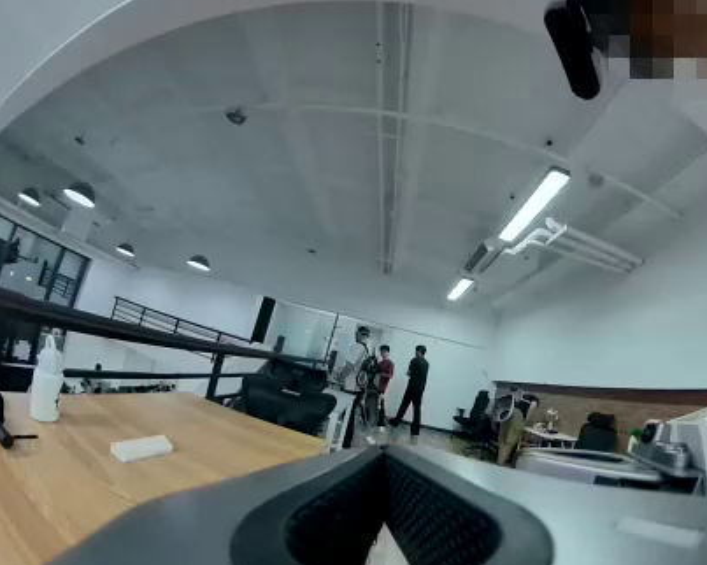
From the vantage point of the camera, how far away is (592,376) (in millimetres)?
2366

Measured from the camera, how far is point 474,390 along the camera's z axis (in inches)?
201.93

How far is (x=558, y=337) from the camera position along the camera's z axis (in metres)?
3.267

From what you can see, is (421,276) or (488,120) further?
(421,276)

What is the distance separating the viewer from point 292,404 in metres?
1.288

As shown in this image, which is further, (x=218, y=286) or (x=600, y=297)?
(x=218, y=286)

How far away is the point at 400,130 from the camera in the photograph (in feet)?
8.052

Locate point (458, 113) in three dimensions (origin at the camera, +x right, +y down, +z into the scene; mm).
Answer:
(938, -1609, 2179)

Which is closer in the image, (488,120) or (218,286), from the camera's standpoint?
(488,120)

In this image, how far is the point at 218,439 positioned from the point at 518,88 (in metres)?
2.958

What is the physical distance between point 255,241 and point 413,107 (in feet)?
15.281

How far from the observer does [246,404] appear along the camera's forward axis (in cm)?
129.1

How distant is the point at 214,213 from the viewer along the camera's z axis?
5.173 metres

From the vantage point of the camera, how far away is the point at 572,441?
2.192 meters

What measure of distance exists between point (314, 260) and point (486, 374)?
462.0 cm

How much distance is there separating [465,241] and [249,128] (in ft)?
11.360

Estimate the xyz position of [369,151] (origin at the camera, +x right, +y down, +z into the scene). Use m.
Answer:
(0.165, -1.551, 3.018)

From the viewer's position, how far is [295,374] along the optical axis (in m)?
1.256

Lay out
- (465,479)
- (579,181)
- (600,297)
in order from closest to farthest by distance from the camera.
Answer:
(465,479) → (579,181) → (600,297)

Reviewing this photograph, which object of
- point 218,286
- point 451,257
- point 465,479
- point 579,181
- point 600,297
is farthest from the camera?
point 218,286

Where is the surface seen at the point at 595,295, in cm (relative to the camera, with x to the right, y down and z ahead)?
(318.1, 9.1, 269.4)

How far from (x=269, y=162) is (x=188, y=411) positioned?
11.330 feet

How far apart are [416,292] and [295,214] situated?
2.969 metres
